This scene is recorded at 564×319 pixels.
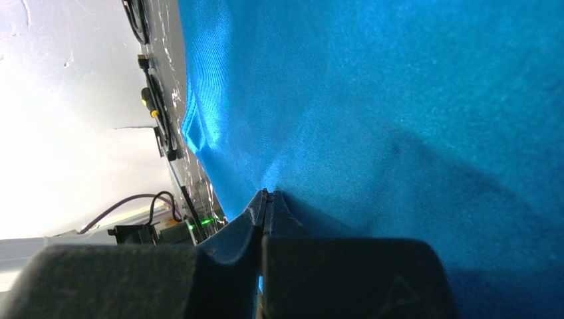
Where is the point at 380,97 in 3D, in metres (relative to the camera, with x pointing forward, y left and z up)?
(0.069, -0.024, 0.016)

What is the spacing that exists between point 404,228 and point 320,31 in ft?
0.192

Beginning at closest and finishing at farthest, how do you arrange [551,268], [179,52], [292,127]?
1. [551,268]
2. [292,127]
3. [179,52]

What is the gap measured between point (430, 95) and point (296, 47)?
5.0 cm

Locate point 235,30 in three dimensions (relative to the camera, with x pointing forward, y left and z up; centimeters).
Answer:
(13.2, 2.2, 6.1)

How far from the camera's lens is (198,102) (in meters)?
0.211

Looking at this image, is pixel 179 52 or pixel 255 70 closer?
pixel 255 70

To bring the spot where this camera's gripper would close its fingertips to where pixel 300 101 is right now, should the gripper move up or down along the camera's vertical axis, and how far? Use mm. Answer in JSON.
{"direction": "up", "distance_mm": 39}

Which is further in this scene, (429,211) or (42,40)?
(42,40)

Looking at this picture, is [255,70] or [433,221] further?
[255,70]

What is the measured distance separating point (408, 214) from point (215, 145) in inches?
7.06

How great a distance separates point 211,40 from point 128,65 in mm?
482

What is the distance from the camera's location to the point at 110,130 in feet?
2.011

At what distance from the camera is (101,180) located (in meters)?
0.677

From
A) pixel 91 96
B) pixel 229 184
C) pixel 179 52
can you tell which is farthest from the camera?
pixel 91 96

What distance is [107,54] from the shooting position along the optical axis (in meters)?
0.521

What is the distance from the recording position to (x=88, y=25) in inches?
18.85

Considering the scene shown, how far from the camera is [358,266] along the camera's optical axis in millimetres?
31

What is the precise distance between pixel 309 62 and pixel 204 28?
0.104 meters

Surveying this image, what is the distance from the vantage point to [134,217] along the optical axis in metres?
0.738

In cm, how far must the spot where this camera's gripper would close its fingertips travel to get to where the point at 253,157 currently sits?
2.5

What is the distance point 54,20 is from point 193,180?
34.4 centimetres

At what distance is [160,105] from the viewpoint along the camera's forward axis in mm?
463

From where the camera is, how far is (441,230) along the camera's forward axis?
2.55 inches

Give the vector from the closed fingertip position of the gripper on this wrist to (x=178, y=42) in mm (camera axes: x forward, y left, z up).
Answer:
(107, 85, 125)

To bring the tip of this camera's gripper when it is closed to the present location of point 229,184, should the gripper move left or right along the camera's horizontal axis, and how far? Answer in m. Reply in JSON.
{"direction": "left", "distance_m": 0.033}

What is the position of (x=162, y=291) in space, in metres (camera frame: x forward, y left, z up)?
(0.030, 0.012, -0.013)
